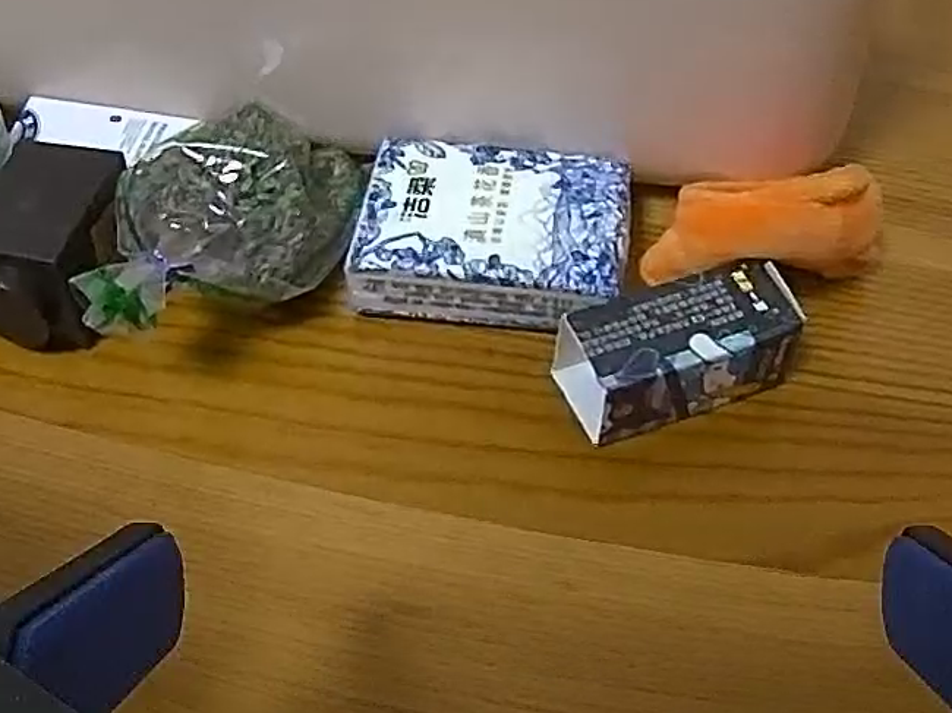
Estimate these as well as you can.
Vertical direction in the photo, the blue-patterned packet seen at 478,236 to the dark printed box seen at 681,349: down.
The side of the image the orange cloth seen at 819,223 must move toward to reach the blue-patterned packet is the left.
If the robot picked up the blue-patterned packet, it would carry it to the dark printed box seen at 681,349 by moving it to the right in the frame.
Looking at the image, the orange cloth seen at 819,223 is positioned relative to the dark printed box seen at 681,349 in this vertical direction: up.
